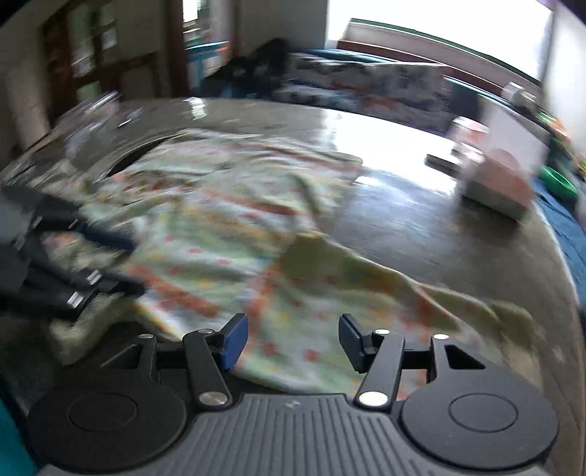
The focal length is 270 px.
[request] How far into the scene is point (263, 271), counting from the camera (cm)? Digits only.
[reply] 22.3
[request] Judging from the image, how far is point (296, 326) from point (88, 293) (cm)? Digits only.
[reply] 15.1
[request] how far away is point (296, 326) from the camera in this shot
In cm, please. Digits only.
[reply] 19.2
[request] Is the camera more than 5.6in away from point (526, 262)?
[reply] Yes
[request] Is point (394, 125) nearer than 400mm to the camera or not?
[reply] No
